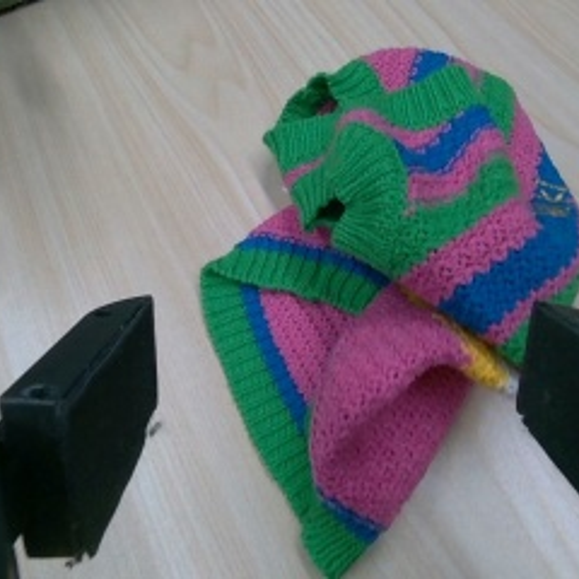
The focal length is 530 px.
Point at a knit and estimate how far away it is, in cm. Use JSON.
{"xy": [353, 353], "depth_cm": 16.8}
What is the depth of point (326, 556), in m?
0.169
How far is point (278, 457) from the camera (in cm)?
19.0
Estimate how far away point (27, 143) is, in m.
0.272
